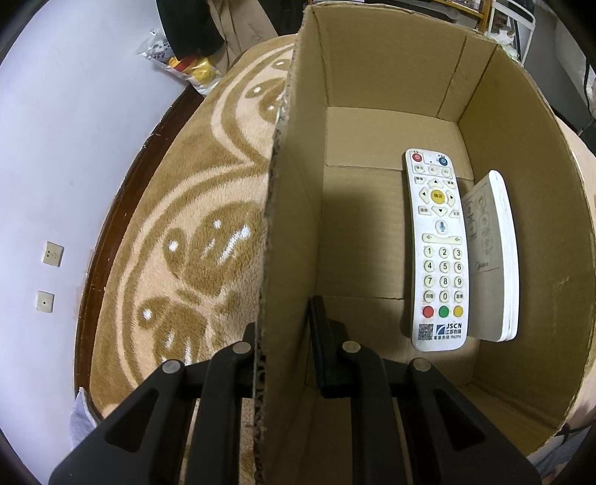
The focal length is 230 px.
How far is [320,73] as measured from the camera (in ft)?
0.423

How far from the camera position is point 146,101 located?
2.275 ft

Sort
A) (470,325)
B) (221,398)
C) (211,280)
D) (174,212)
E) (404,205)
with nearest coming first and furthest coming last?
1. (221,398)
2. (470,325)
3. (404,205)
4. (211,280)
5. (174,212)

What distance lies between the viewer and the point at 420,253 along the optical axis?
0.134m

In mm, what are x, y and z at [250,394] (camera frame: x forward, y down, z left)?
(63, 51, 16)

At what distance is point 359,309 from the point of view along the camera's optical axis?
0.144 m

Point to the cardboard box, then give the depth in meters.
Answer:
[286,208], 0.071 meters

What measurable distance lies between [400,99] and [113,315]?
0.382m

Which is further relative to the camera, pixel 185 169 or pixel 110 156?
pixel 110 156

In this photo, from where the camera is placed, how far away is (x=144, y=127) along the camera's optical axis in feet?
2.490

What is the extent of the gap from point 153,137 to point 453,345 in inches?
46.05

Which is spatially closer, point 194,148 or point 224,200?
point 224,200

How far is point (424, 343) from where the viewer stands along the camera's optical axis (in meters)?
0.116

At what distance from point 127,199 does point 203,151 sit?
33.64 inches

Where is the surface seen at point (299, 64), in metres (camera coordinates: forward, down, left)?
(0.074, -0.073, -0.001)

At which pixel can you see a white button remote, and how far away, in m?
(438,250), 0.131 m

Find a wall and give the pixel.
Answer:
[54, 148]

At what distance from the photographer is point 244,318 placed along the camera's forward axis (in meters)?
0.164

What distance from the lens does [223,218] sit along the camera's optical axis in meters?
0.201

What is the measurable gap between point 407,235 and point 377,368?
0.110 m
